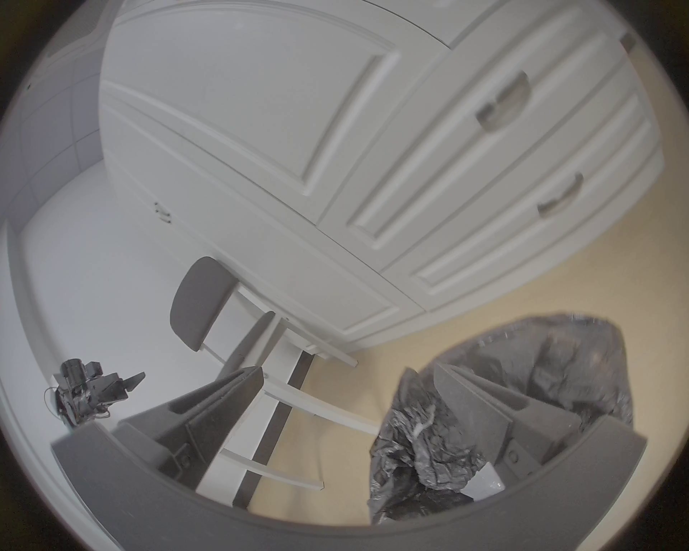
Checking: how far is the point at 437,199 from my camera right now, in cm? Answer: 28.6 centimeters
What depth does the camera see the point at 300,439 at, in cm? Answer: 69.0 centimeters
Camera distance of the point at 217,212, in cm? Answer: 47.4 centimeters
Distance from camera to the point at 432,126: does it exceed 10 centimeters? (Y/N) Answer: Y
